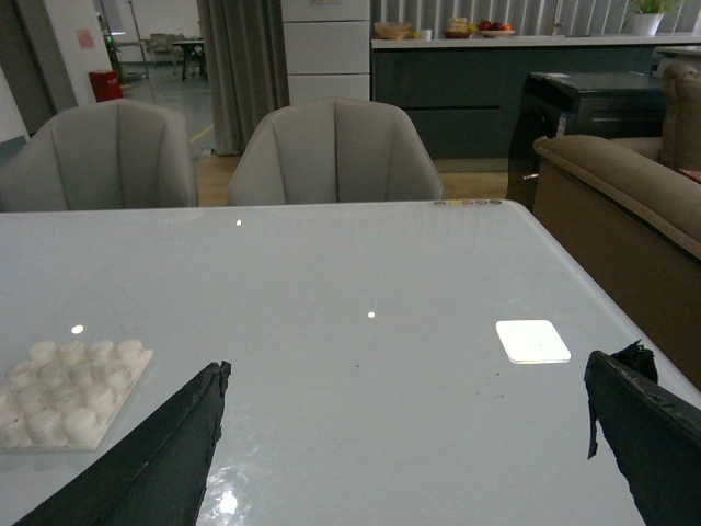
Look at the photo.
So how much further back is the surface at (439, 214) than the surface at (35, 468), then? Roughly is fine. 49cm behind.
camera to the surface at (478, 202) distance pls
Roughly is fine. Maybe 91cm.
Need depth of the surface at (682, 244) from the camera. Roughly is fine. Maybe 95cm.
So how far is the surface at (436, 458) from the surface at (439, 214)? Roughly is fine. Straight line: 56cm.
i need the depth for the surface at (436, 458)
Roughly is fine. Around 38cm.
